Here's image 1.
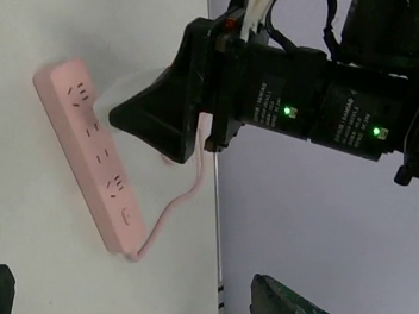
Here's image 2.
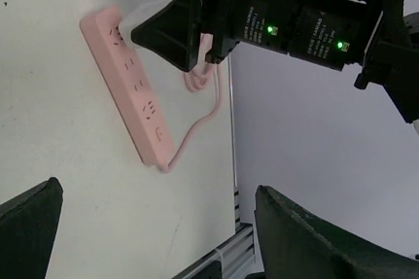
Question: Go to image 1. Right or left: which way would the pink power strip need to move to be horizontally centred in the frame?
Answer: right

